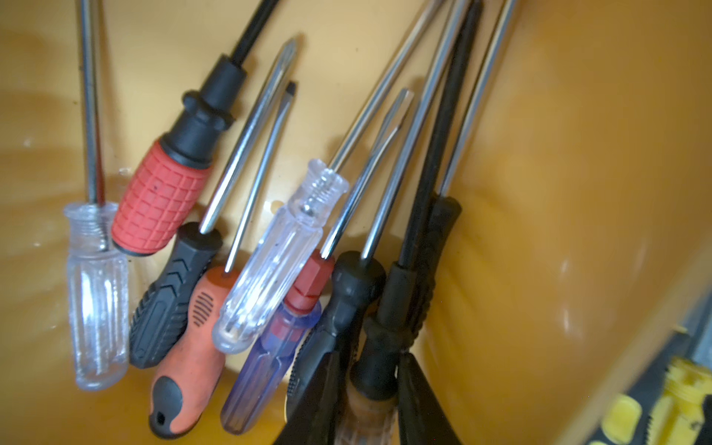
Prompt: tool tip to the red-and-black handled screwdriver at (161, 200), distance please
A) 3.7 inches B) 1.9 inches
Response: A)

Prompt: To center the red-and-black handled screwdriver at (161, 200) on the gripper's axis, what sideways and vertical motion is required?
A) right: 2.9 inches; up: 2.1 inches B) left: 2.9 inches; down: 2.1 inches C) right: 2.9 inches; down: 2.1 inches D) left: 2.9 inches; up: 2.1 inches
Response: D)

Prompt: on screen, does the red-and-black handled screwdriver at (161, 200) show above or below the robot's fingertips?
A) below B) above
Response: B)

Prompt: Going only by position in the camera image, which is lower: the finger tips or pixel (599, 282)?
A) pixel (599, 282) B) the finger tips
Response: B)

